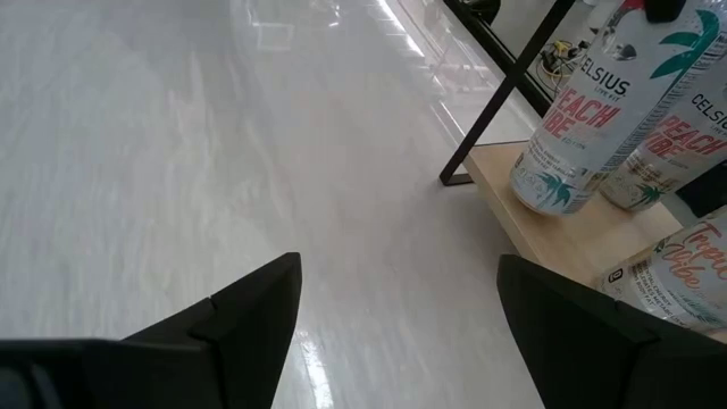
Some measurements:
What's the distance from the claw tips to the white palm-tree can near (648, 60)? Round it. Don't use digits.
Twenty centimetres
